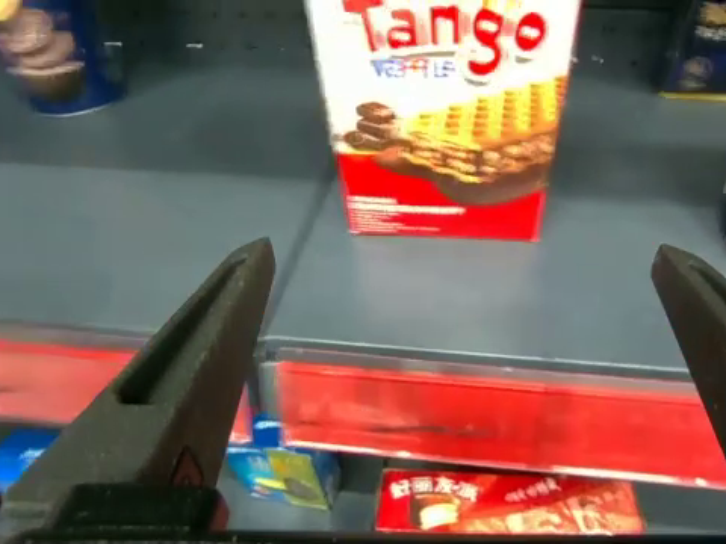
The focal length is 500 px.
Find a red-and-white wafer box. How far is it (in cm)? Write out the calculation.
Location: (442, 112)
Opposite edges: (327, 120), (560, 120)
Span in pixels = 560 - 327 = 233 px
Physical span: about 10.2 cm
Distance from the camera = focal length * physical span / span in pixels = 500 * 10.2 / 233 = 21.9 cm
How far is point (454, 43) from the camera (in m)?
0.193
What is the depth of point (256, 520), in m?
0.549
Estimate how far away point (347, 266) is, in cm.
25.0
